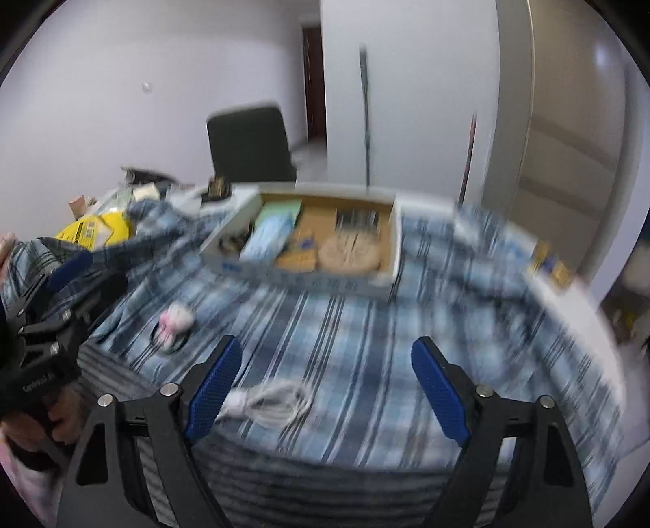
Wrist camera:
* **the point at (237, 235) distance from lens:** 12.6in
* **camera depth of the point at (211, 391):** 3.0in
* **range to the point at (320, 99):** 130.4in
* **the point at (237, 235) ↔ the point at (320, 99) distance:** 158.3in
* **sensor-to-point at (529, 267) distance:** 12.0in
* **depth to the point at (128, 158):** 47.4in
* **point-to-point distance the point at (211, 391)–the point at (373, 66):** 57.1in
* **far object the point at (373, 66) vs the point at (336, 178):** the point at (336, 178)
